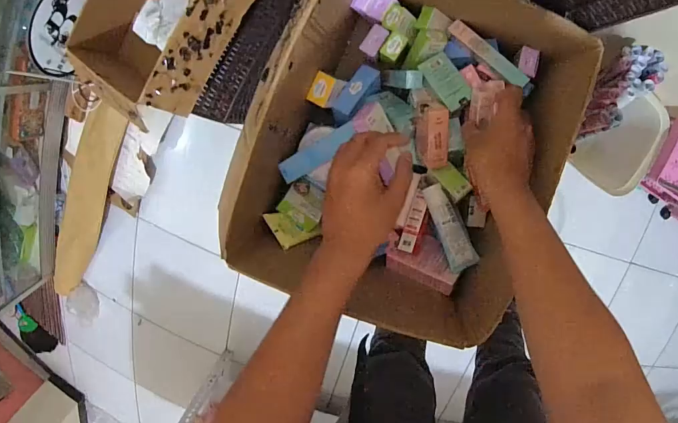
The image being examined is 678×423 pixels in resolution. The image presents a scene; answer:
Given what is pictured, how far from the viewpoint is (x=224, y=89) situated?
2.225 ft

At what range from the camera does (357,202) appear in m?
0.403

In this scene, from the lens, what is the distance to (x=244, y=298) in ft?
4.434

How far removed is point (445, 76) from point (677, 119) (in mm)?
661

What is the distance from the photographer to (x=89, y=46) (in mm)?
560

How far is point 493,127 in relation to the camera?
0.456m

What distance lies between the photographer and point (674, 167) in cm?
72.6

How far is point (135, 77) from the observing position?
652 mm

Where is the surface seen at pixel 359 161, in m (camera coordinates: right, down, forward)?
(0.020, -0.049, 0.407)

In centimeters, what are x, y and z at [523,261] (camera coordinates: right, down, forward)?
(17.1, 5.1, 35.9)

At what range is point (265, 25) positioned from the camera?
2.099 feet

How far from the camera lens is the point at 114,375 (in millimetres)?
1414

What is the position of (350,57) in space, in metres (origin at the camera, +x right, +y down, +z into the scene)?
(0.013, -0.255, 0.654)
